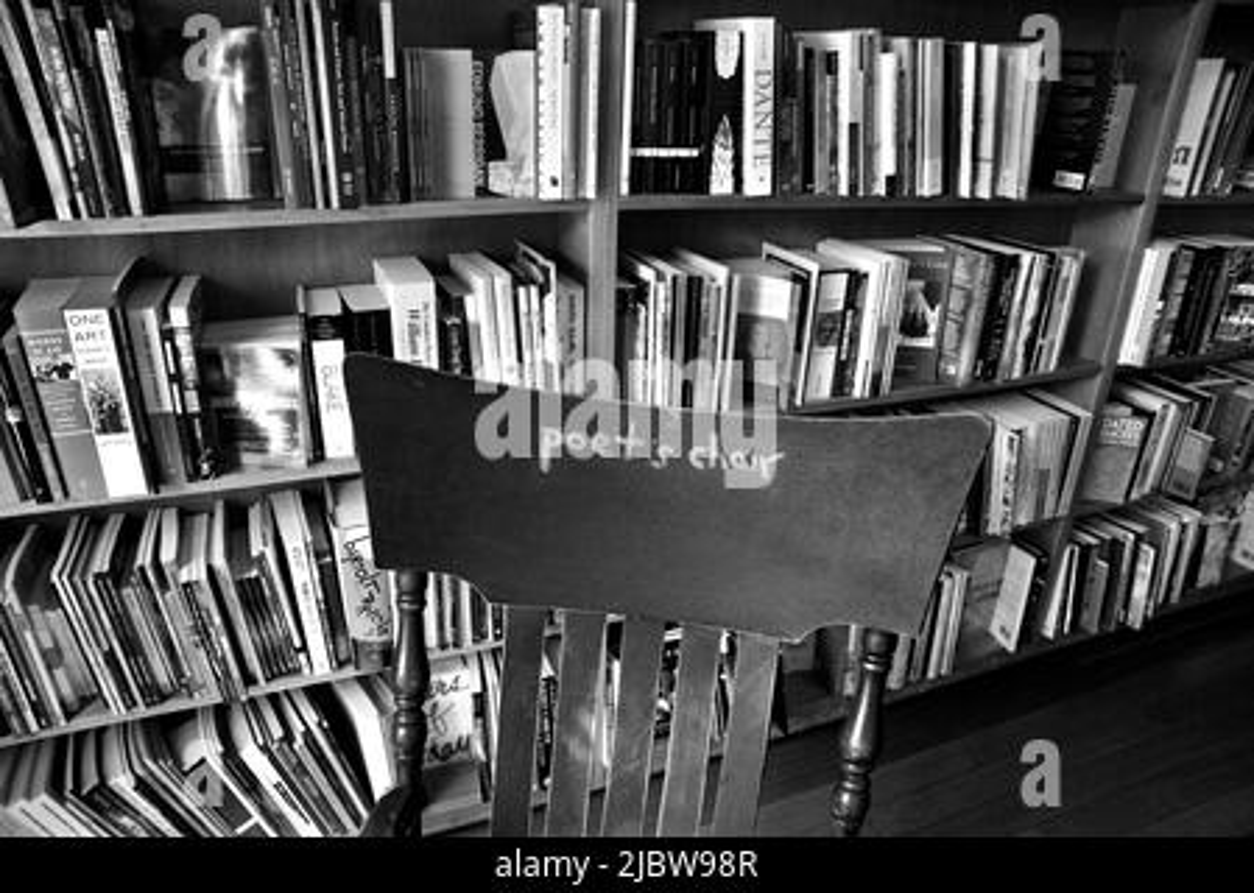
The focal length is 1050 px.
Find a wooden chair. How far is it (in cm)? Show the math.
Position in the image: (649, 576)
Opposite edges: (381, 565), (928, 587)
Span in the image = √((928 - 381)² + (587 - 565)²) = 547 px
Physical span ≈ 44.1 cm
Depth = focal length × physical span / span in the image = 1050 × 44.1 / 547 = 84.7 cm
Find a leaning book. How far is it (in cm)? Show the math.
Position in the image: (258, 392)
Opposite edges: (244, 322), (272, 467)
Span in the image = √((272 - 244)² + (467 - 322)²) = 148 px
Physical span ≈ 16.2 cm
Depth = focal length × physical span / span in the image = 1050 × 16.2 / 148 = 114.9 cm
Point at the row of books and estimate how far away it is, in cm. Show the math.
Position in the image: (864, 115)
Opposite edges: (624, 104), (1126, 121)
Span in the image = √((1126 - 624)² + (121 - 104)²) = 502 px
Physical span ≈ 59.7 cm
Depth = focal length × physical span / span in the image = 1050 × 59.7 / 502 = 124.9 cm
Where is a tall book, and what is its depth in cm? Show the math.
Position in the image: (110, 383)
Opposite edges: (90, 277), (129, 495)
Span in the image = √((129 - 90)² + (495 - 277)²) = 221 px
Physical span ≈ 22.5 cm
Depth = focal length × physical span / span in the image = 1050 × 22.5 / 221 = 106.9 cm
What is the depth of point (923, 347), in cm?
145.4
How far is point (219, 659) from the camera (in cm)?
121.2
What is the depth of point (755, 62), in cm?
117.0
